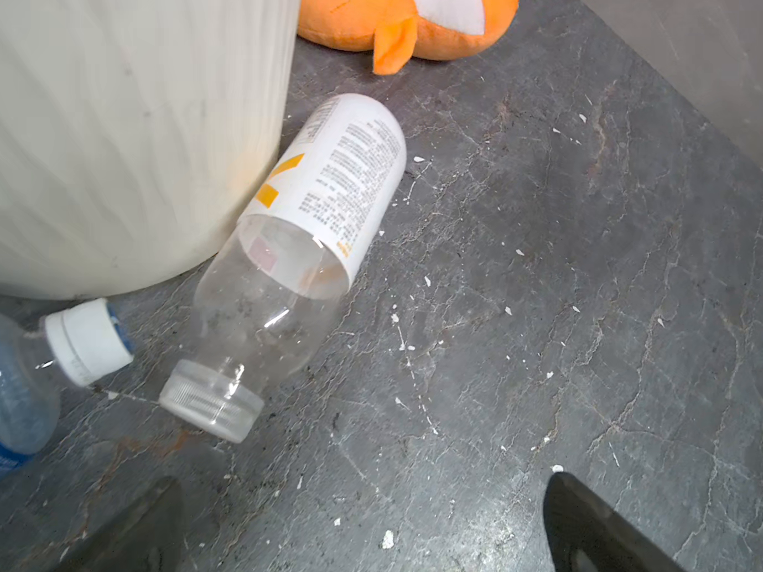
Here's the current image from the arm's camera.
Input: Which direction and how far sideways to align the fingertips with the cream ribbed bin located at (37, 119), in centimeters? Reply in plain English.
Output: To line the gripper up with the cream ribbed bin located at (37, 119), it needs to move 8.7 cm left.
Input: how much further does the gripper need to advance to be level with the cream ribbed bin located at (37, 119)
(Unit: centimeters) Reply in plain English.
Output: The approach-axis offset between the TCP and the cream ribbed bin located at (37, 119) is 4.8 cm.
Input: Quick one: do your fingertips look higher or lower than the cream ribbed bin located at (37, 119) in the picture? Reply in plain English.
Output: In the picture, the fingertips appear lower than the cream ribbed bin located at (37, 119).
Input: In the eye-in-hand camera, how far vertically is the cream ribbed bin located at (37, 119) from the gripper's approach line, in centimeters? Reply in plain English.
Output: The vertical component of the cream ribbed bin located at (37, 119)'s offset from the gripper axis, in the wrist image, is 8.1 cm up.
